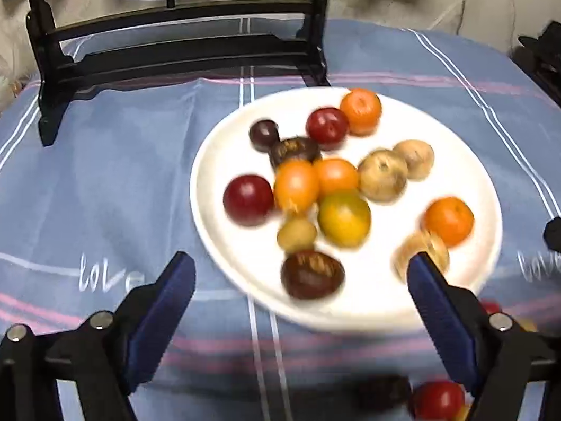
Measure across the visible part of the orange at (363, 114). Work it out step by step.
True size ≈ 4.8 cm
Endpoints: (353, 89), (372, 134)
Apparent size = sqrt((372 - 353)^2 + (134 - 89)^2) = 49 px
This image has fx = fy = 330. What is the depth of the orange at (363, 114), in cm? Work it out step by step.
Distance from the camera = focal length * true size / apparent size = 330 * 4.8 / 49 = 32.3 cm
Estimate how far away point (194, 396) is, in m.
0.151
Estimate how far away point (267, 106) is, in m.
0.314
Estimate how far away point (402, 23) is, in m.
1.006
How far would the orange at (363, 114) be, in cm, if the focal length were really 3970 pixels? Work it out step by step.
Distance from the camera = focal length * true size / apparent size = 3970 * 4.8 / 49 = 388.9 cm
